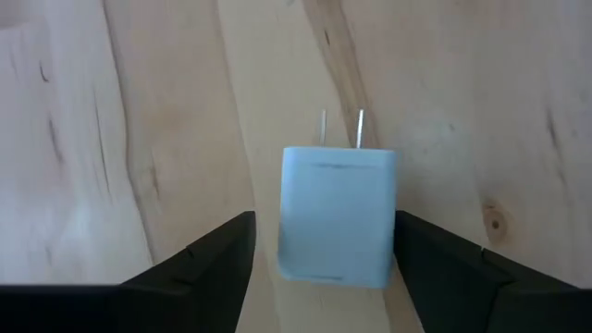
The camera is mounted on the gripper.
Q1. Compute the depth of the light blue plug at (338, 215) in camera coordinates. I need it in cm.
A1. 9.6 cm

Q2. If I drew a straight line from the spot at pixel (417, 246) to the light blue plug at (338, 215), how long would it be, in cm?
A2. 2.5 cm

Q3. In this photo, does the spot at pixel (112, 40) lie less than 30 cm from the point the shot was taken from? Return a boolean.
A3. True

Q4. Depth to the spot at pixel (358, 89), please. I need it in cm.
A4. 12.4 cm

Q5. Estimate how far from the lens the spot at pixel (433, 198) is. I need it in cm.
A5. 11.8 cm

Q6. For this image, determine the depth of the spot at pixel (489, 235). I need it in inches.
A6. 4.5 in

